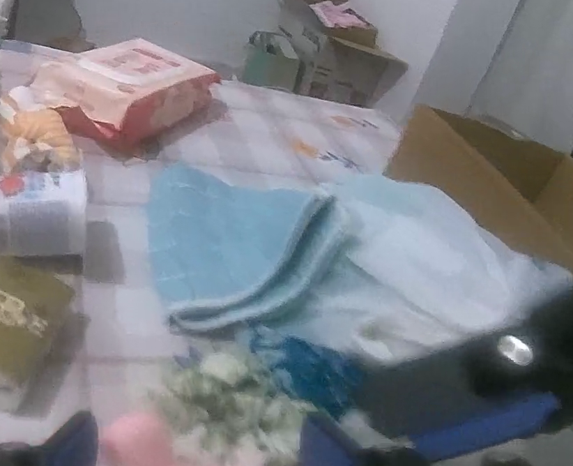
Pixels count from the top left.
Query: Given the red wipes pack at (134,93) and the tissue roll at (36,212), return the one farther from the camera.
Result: the red wipes pack
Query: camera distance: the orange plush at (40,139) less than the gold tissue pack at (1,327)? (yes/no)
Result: no
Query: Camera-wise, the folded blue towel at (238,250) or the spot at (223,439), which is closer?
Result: the spot at (223,439)
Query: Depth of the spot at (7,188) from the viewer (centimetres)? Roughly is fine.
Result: 27 centimetres
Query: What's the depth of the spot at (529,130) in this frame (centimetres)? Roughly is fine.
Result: 162 centimetres
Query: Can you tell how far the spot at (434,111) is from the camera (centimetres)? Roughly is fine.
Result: 44 centimetres
